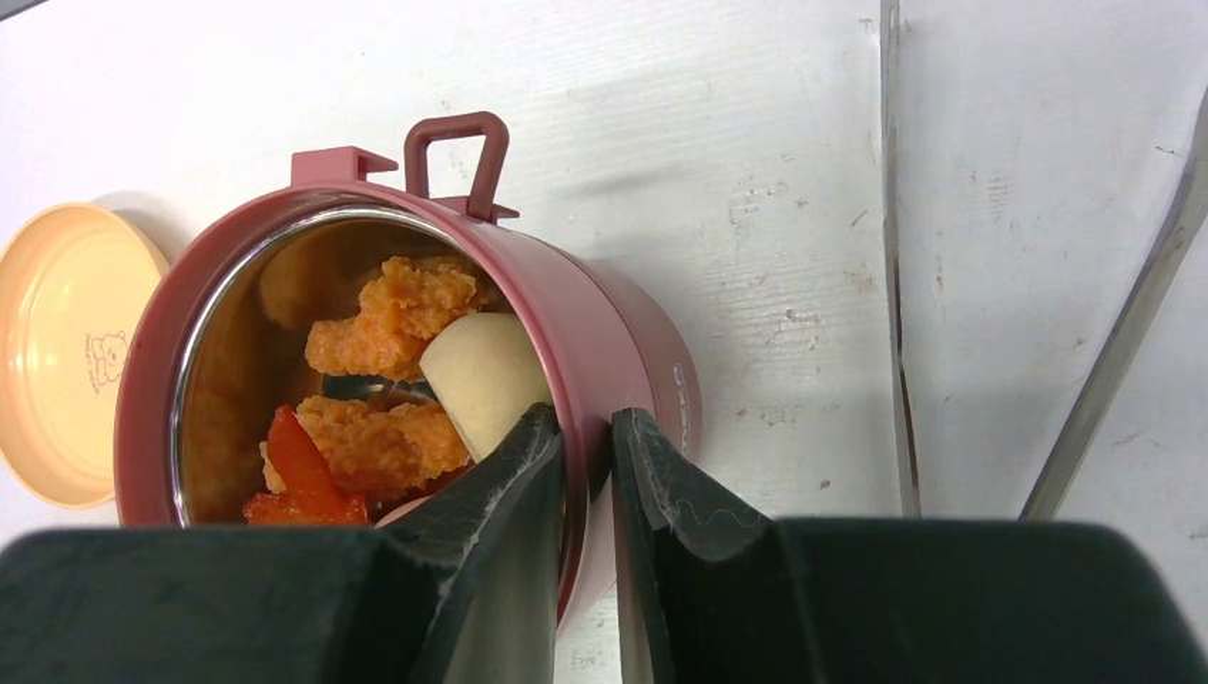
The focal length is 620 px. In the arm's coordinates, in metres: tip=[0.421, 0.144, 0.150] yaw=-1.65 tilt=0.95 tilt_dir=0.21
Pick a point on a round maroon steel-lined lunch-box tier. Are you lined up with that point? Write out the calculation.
Round maroon steel-lined lunch-box tier: pixel (215, 349)
Going straight down, the gripper lands at: (702, 387)
Gap right in the image: about -0.122 m
Gap up in the image: about 0.016 m
Image right, in the arm's axes = (cos(yaw), sin(yaw)) = (cos(-1.65), sin(-1.65)) = (-0.079, -0.997)
Image up, in the arm's axes = (-sin(yaw), cos(yaw)) = (0.997, -0.079)
Move = gap right * image right + gap up * image up = -0.122 * (-0.079, -0.997) + 0.016 * (0.997, -0.079) = (0.026, 0.120) m
Target = tip + move = (0.421, 0.144) + (0.026, 0.120) = (0.447, 0.264) m
Length of the move = sqrt(0.026^2 + 0.120^2) = 0.123 m
Lined up (within 0.02 m)? 0.123 >= 0.02, so no
